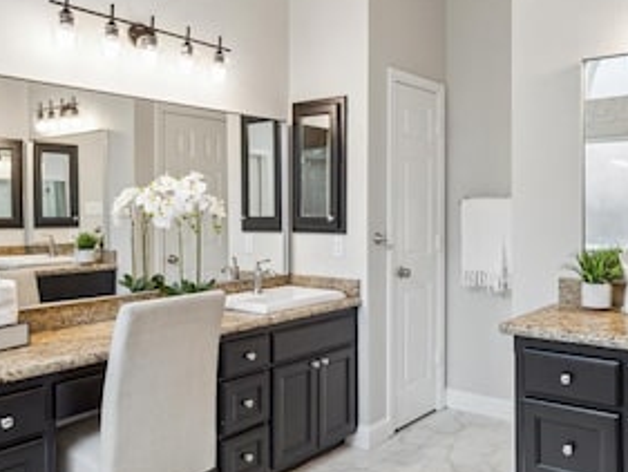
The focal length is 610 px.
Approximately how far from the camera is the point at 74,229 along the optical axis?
294 cm

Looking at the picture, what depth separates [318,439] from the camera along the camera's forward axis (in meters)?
3.32

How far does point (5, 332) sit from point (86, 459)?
54cm

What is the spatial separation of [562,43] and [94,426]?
244 centimetres

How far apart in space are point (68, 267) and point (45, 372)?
749 millimetres

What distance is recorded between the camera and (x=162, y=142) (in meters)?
3.23

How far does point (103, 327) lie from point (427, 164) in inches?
83.3

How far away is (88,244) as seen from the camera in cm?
298

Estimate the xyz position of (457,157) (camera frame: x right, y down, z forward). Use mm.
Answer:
(985, -534, 3994)

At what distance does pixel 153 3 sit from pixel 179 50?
0.83 ft

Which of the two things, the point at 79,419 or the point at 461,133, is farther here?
the point at 461,133

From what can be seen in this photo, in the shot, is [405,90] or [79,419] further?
[405,90]

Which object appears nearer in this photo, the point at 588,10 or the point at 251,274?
the point at 588,10

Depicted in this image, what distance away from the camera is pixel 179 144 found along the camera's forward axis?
3297 mm

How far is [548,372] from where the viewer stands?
204 cm

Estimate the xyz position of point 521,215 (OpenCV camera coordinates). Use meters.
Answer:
(0.96, -0.09, 2.67)

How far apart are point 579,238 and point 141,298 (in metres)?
2.07

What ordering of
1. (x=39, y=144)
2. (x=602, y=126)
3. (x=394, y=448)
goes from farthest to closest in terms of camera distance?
(x=394, y=448), (x=39, y=144), (x=602, y=126)

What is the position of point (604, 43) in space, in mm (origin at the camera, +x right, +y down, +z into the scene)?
(1232, -813, 2364)

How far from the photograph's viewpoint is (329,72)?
141 inches

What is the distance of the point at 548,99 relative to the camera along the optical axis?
255cm

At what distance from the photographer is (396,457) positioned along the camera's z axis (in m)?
3.40

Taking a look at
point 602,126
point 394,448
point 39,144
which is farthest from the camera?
point 394,448
